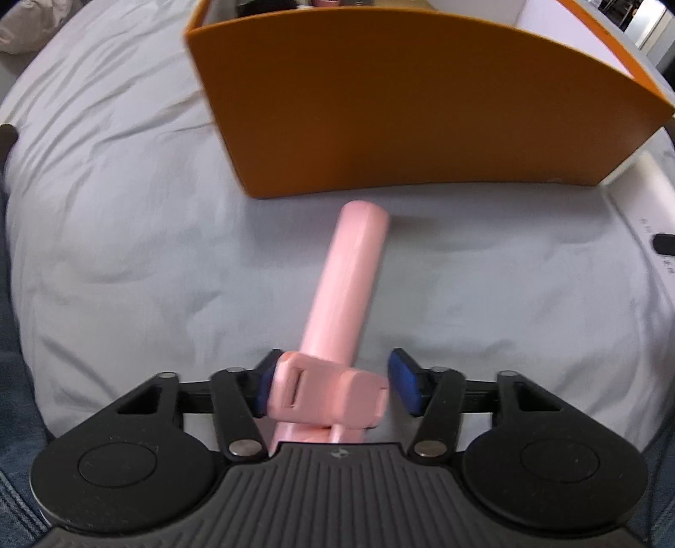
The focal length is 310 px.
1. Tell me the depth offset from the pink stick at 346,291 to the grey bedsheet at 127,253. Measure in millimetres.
22 mm
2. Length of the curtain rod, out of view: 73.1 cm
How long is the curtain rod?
73.1 cm
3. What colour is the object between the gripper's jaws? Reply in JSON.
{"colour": "pink"}
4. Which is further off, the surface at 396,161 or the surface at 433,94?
the surface at 396,161
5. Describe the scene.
A black gripper reaches over a wrinkled grey sheet, with a pink plastic object between its jaws. Beyond it is an open orange-brown box with a few items inside. Blue denim shows at the left and right edges.
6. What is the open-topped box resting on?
A grey sheet
